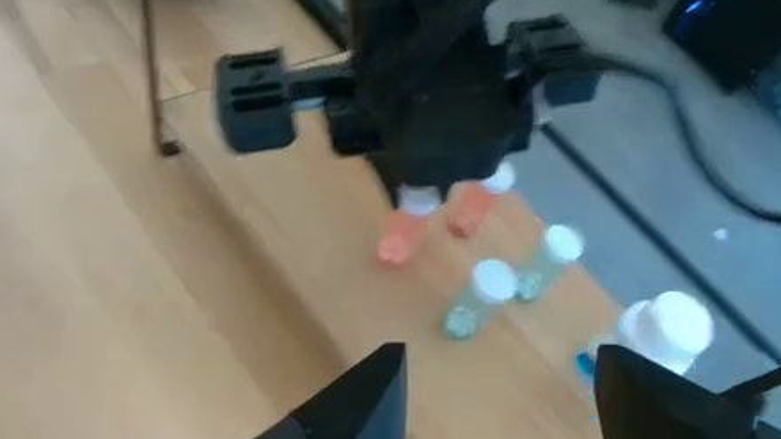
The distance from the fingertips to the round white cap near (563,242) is 10 in.
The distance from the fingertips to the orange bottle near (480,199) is 11 in.
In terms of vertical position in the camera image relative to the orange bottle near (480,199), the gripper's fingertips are further down.
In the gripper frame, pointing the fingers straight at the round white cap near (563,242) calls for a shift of 2 in right and 2 in down.
